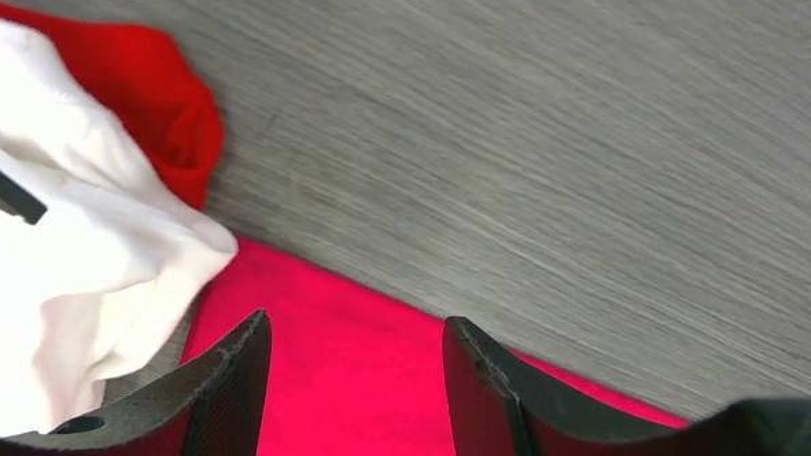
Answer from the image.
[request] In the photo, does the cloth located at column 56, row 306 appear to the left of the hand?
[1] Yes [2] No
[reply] [1]
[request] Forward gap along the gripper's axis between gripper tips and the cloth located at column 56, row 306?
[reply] 0.4 in
